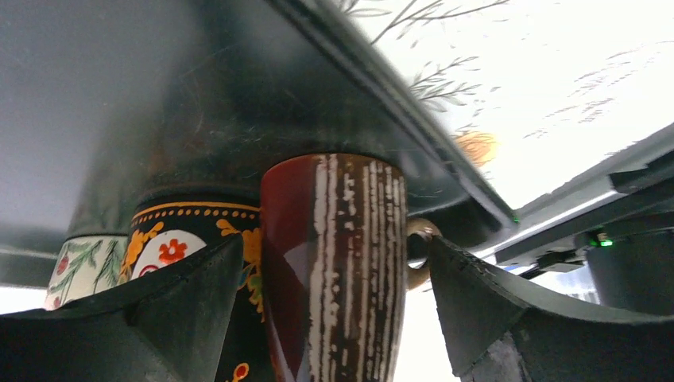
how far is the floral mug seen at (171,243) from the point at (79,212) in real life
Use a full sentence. The point at (79,212) and the floral mug seen at (171,243) are 7.8 cm apart.
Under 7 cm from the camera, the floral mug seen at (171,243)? No
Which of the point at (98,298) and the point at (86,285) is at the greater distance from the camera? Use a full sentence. Between the point at (98,298) and the point at (86,285), the more distant from the lens is the point at (86,285).
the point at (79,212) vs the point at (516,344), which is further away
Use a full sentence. In this photo, of the point at (79,212) and the point at (516,344), the more distant one is the point at (79,212).
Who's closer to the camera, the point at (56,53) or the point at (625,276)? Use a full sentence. When the point at (56,53) and the point at (625,276) are compared by distance to the camera, the closer is the point at (56,53).
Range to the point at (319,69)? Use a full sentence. The depth of the point at (319,69) is 9.4 cm.
